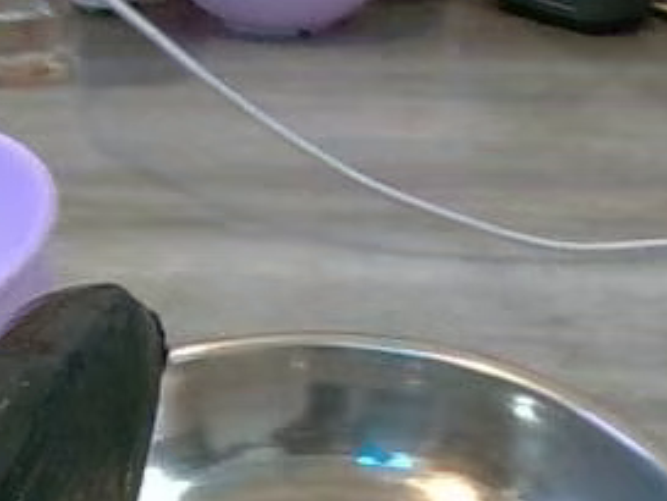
(1) From the camera's point of view, is point (416, 306) more than 500mm away?
Solution: Nope
(2) Please estimate how far point (599, 248) lies from point (326, 267). Use mm.
Solution: It comes to 93mm.
(3) Guess how far point (191, 267) is from the lens. Use mm.
Solution: Roughly 326mm.
(4) Depth of point (599, 248) from the viewer (mm)?
Solution: I'd say 335mm.
(5) If I drew a straight line from point (416, 306) to point (538, 494), how long would it be (mm)?
Solution: My estimate is 109mm.
(6) Find the distance between point (326, 267) and the camera. Use mm.
Solution: The camera is 328mm from point (326, 267).
